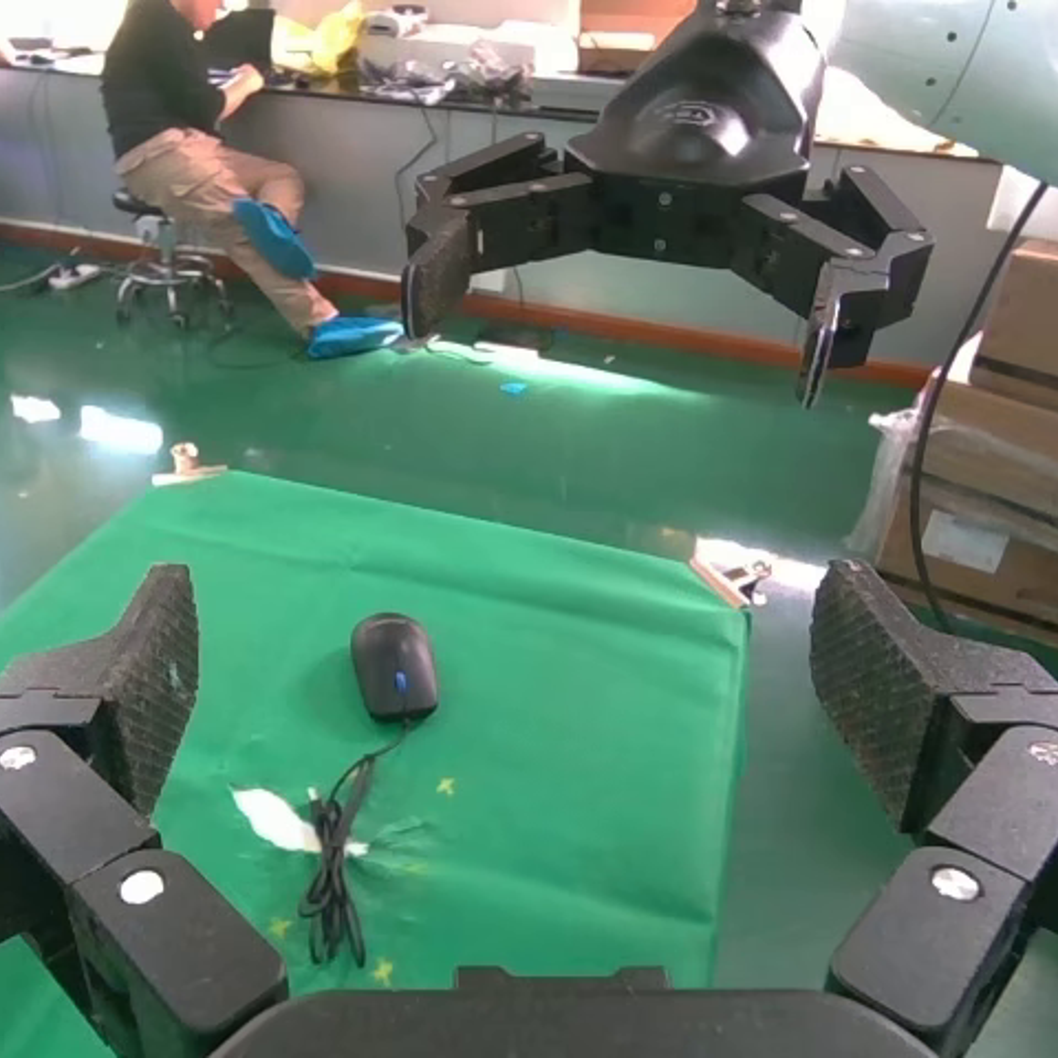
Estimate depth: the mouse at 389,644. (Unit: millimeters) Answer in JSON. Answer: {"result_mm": 755}
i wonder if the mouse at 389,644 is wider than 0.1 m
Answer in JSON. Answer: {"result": false}
